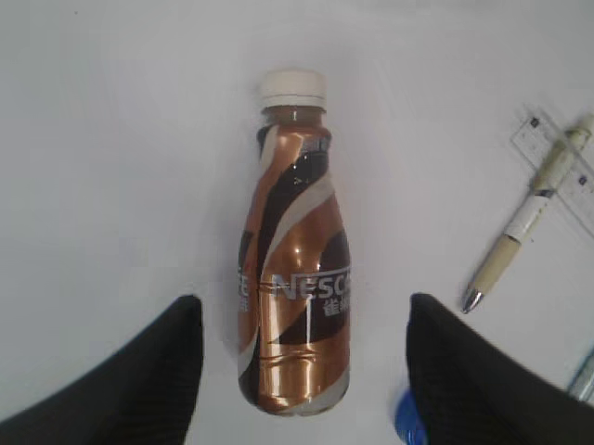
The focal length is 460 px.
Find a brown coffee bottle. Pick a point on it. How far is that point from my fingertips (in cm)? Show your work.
Where the fingertips would meet: pixel (306, 327), depth ~ 12.0 cm
Brown coffee bottle: pixel (297, 278), depth ~ 20.8 cm
Ahead = object depth - fingertip depth = 20.8 - 12.0 = 8.8 cm
Right of the fingertips ~ -0.2 cm
Down from the fingertips ~ 0.1 cm
Total distance = sqrt(ahead**2 + right**2 + down**2) = sqrt(8.8**2 + (-0.2)**2 + 0.1**2) = 8.8 cm
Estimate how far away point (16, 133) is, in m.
0.229
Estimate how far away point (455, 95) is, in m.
0.273
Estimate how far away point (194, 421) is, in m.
0.261
